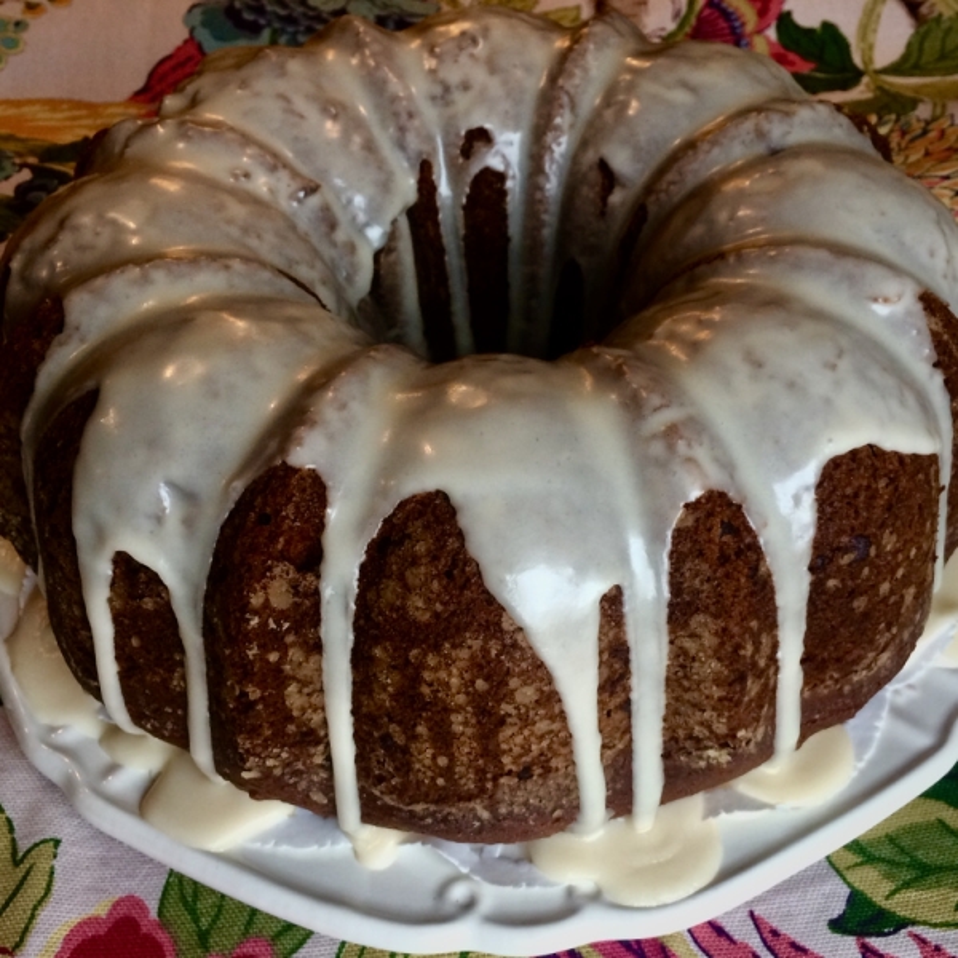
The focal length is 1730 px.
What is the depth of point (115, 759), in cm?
38.6
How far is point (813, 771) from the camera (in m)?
0.38
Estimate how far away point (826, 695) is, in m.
0.37
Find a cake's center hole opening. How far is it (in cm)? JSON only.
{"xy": [484, 269], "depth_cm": 46.3}
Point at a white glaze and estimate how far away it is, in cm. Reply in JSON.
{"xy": [637, 856], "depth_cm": 36.5}
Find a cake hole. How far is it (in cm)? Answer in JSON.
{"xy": [431, 269], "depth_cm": 45.9}
